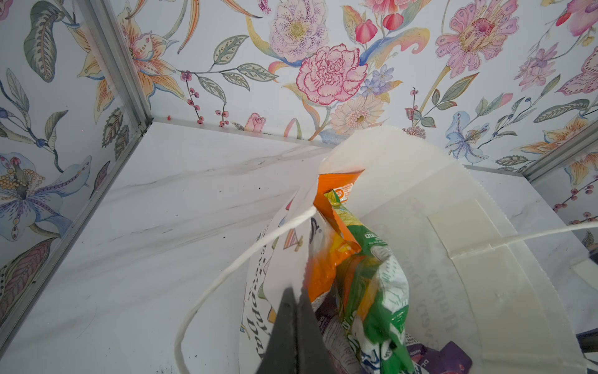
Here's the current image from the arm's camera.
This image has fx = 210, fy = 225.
The range from the camera to point (240, 231) is 0.384 m.
The distance from the camera to point (531, 161) is 0.695 m.
Taking point (367, 288) as the reference, point (527, 210) is farther away by 0.450 m.
